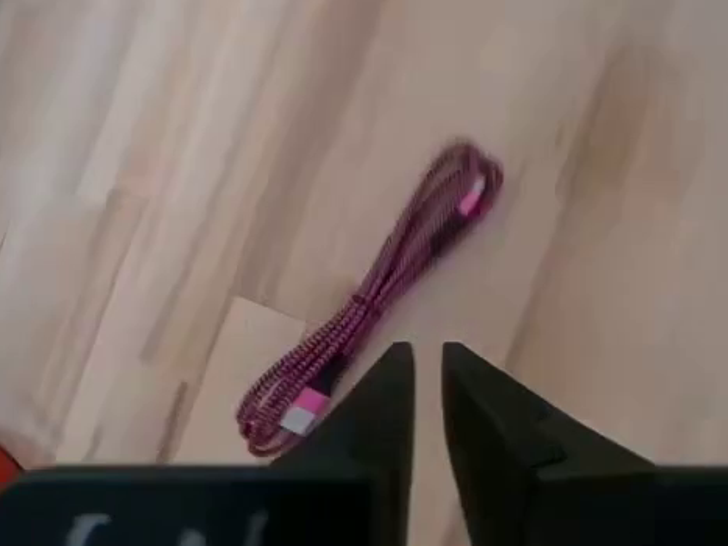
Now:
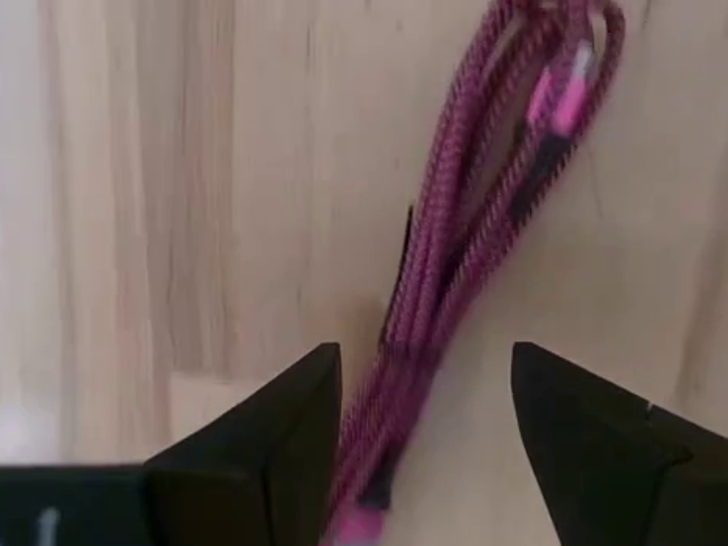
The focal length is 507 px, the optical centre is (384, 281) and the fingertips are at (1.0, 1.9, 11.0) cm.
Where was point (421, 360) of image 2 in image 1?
[369, 308]
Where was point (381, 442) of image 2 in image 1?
[334, 348]
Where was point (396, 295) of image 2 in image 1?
[366, 278]
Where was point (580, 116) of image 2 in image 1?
[474, 208]
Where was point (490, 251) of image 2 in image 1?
[415, 266]
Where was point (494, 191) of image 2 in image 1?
[425, 237]
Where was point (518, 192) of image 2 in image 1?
[436, 237]
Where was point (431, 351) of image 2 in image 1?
[375, 306]
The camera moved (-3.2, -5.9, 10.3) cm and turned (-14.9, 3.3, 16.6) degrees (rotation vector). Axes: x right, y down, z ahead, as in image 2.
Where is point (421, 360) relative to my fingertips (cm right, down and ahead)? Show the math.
Match in image 1: (369, 308)
Lens distortion: small
Without the rotation = (369, 308) rotated by (14.9, -3.3, -16.6) degrees = (329, 184)
Parallax in y = 184 − 360 = -176 px
Pixels from centre = 184 − 281 = -97 px
Depth = (focal length × move down − pixels from centre × move ahead) / parallax = (507 × (-5.9) − (-97) × 10.3) / (-176) = (-2991.3 − (-999.1)) / (-176) = -1992.2 / (-176) = 11.3 cm
Right of the camera = (x − centre x) × depth / focal length = (421 − 384) × 11.3 / 507 = 0.8 cm
Down from the camera = (y − centre y) × depth / focal length = (360 − 281) × 11.3 / 507 = 1.8 cm
From the fingertips = (right, down, depth) − fingertips = (0.8, 1.8, 11.3) − (1.0, 1.9, 11.0) = (-0.2, -0.1, 0.3) cm
Would the fingertips close on that exact spot? yes
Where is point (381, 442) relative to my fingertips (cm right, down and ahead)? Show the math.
Match in image 1: (334, 348)
Lens distortion: small
Without the rotation = (334, 348) rotated by (14.9, -3.3, -16.6) degrees = (307, 233)
Parallax in y = 233 − 442 = -209 px
Pixels from centre = 233 − 281 = -48 px
Depth = (focal length × move down − pixels from centre × move ahead) / parallax = (507 × (-5.9) − (-48) × 10.3) / (-209) = (-2991.3 − (-494.4)) / (-209) = -2496.9 / (-209) = 11.9 cm
Right of the camera = (x − centre x) × depth / focal length = (381 − 384) × 11.9 / 507 = -0.1 cm
Down from the camera = (y − centre y) × depth / focal length = (442 − 281) × 11.9 / 507 = 3.8 cm
From the fingertips = (right, down, depth) − fingertips = (-0.1, 3.8, 11.9) − (1.0, 1.9, 11.0) = (-1.1, 1.9, 0.9) cm
Would the fingertips close on that exact spot? no
